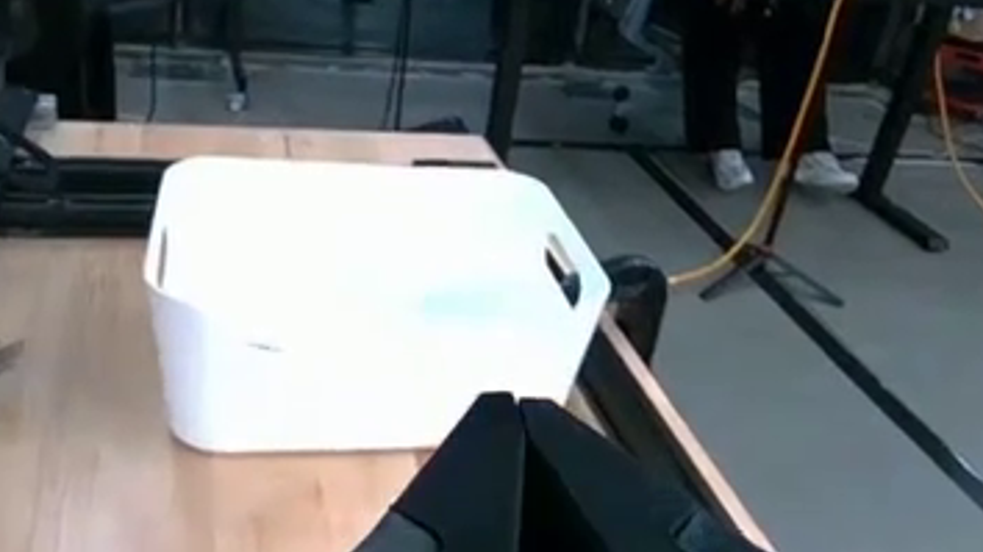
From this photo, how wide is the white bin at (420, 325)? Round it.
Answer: Somewhere near 19 centimetres.
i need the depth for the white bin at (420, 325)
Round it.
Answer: Looks like 37 centimetres.
